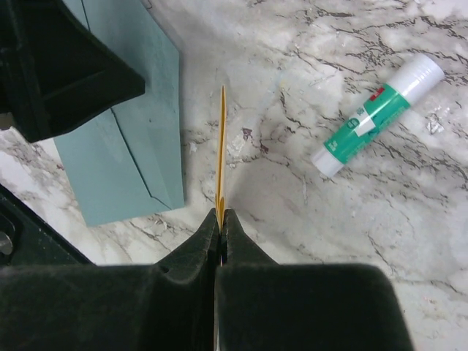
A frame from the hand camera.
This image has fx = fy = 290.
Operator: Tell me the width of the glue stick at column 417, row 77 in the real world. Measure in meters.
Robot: 0.018
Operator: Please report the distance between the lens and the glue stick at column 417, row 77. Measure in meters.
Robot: 0.148
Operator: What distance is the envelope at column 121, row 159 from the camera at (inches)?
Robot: 10.0
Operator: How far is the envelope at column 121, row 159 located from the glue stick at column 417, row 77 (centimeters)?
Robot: 22.7
